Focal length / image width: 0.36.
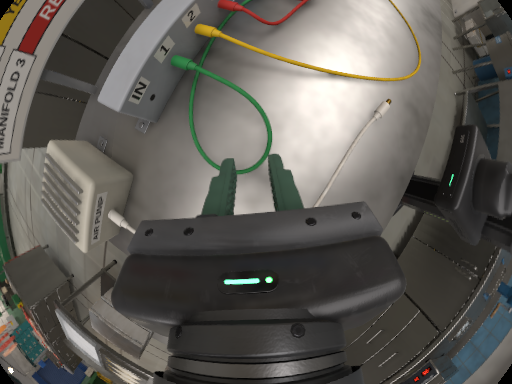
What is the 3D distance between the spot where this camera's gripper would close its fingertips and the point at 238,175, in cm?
8.6

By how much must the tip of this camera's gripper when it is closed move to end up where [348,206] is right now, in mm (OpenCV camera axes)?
(45, 29, -86)

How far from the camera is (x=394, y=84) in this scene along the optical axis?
8.38 inches

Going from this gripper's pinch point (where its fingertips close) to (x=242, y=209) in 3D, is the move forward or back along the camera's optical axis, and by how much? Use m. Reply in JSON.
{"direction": "forward", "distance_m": 0.092}

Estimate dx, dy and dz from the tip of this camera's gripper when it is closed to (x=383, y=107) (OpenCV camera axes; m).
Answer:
(0.191, -0.101, 0.047)

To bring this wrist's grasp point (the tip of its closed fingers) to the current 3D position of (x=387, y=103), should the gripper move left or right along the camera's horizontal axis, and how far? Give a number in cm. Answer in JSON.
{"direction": "right", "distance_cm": 20.0}

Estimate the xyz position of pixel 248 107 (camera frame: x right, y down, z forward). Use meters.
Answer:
(-0.010, -0.112, 0.230)

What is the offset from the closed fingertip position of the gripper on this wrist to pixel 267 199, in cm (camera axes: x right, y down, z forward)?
(1.9, 3.3, 8.9)

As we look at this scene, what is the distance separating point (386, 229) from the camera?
3.756 feet

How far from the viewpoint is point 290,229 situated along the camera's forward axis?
2.74 inches

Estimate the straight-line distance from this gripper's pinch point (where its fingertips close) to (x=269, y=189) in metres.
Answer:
0.091

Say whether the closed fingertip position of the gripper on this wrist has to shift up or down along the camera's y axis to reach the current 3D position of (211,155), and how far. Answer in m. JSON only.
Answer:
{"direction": "up", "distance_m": 0.026}

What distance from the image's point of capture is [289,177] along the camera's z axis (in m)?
0.122

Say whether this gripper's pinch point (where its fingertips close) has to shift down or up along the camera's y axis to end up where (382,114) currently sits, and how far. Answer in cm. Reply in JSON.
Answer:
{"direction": "up", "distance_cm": 9.0}

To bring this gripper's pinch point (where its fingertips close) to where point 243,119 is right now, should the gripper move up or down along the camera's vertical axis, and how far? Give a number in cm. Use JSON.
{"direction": "up", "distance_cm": 7.3}

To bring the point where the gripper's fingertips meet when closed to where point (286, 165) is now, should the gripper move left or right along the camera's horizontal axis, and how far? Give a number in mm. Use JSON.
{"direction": "right", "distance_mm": 44}

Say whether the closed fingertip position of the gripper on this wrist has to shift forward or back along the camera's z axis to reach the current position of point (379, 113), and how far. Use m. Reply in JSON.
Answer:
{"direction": "forward", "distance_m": 0.050}

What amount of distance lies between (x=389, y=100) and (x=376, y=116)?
0.043 meters
